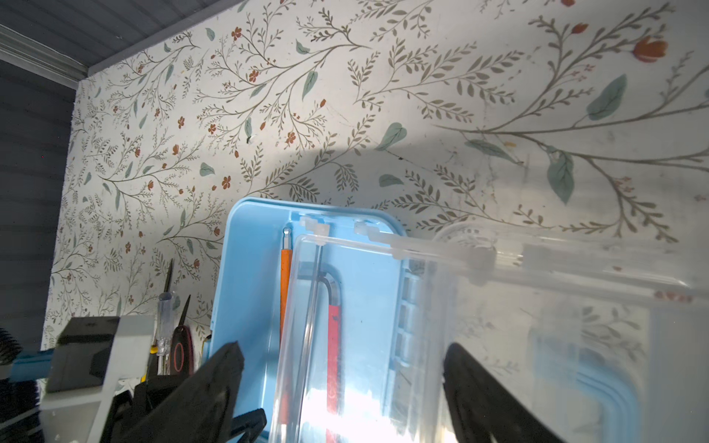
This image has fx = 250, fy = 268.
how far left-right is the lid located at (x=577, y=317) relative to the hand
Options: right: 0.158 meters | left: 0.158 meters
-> right: 0.158 meters
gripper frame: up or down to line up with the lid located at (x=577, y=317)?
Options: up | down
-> down
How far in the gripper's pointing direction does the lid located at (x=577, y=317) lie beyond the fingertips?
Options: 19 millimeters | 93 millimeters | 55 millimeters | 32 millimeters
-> 55 millimeters
